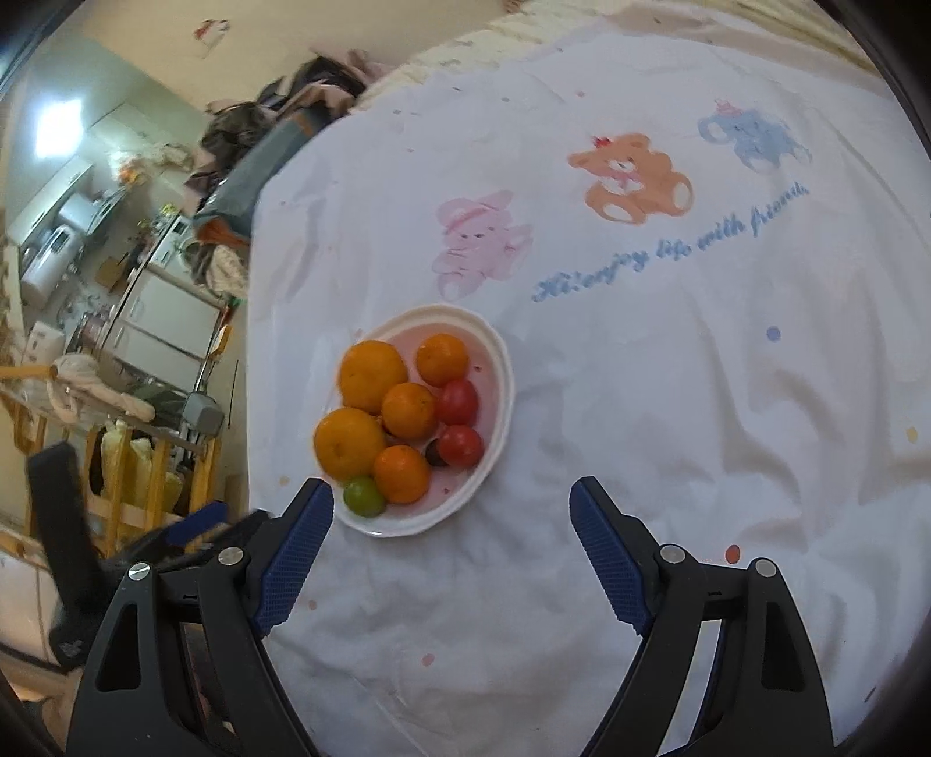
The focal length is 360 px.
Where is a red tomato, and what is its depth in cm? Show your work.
Position in the image: (457, 406)
Edges: (437, 402), (478, 402)
Size in pixels = 478 - 437 = 41 px
True size ~ 3.0 cm
Depth = focal length * true size / size in pixels = 360 * 3.0 / 41 = 26.3 cm
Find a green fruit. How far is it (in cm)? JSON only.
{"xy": [363, 498], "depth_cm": 25.2}
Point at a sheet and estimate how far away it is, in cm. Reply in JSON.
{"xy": [713, 319], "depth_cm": 18.4}
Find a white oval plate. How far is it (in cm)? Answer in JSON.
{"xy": [418, 516], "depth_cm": 23.9}
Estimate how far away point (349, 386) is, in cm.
28.6
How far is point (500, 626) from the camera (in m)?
0.185
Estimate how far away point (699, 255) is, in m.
0.202
